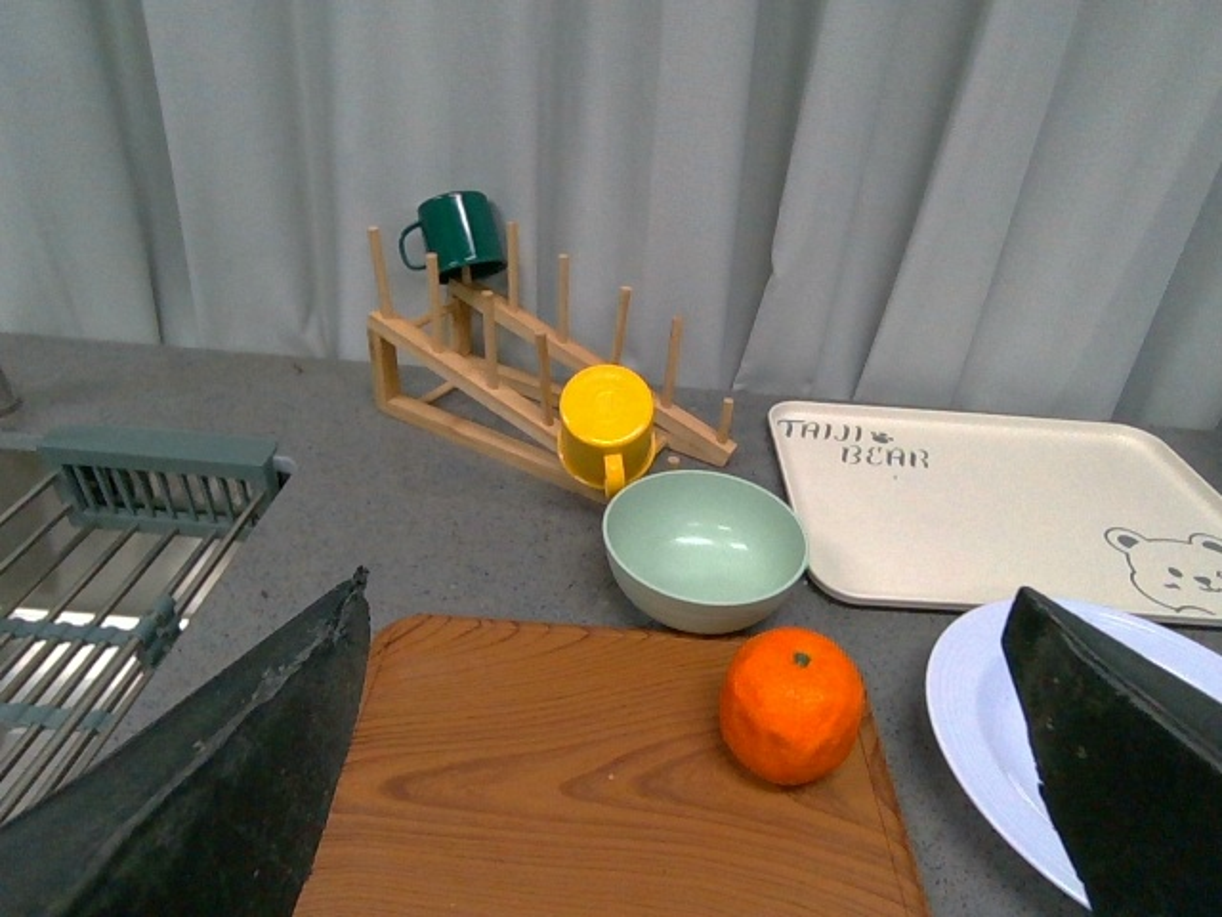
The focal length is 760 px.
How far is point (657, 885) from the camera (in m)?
0.356
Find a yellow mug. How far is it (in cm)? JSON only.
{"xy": [608, 425], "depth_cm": 53.3}
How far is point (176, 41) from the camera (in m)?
0.642
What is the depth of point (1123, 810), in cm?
7.8
